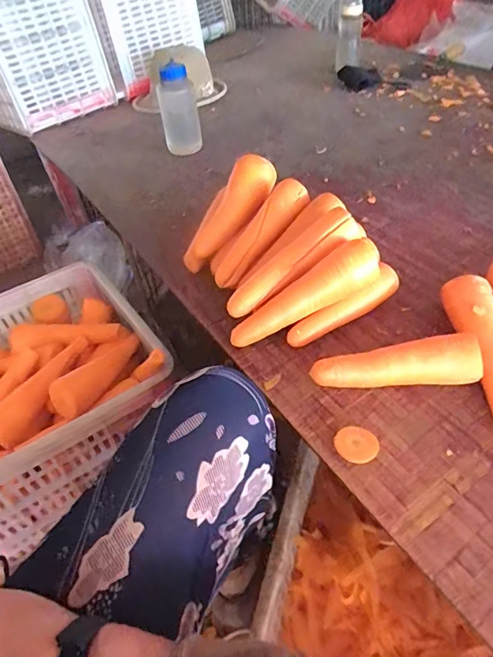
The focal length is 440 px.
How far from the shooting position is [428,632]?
1.654ft

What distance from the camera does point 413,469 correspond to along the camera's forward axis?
1.458 feet

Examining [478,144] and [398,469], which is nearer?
[398,469]

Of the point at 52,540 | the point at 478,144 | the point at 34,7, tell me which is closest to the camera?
the point at 52,540

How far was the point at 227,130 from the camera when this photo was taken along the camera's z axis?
1.033 m

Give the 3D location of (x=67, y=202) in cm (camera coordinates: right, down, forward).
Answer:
(-53.1, -37.4, 131.2)

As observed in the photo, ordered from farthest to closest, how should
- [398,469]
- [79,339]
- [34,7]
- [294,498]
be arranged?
[34,7], [79,339], [294,498], [398,469]

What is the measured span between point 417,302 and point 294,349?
190mm

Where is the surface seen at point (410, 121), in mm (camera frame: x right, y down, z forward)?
(377, -474, 1017)

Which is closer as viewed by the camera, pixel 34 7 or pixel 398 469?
pixel 398 469

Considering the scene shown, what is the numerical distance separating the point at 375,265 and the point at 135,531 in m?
0.388

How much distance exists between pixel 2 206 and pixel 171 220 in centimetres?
67.1

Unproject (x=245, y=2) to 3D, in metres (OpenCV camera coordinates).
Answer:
(-0.005, -1.401, 1.906)

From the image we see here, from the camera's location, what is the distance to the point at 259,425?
1.318 feet

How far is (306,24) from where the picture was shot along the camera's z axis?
68.26 inches

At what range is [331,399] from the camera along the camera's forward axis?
1.673 ft

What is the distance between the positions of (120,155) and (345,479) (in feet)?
3.061

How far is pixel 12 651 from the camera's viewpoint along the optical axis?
282mm

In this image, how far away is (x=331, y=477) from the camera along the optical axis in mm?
644

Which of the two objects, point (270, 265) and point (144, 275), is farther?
point (144, 275)

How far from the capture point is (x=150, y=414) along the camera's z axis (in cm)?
40.2

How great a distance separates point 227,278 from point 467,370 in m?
0.314

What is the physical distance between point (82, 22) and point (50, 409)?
3.341ft
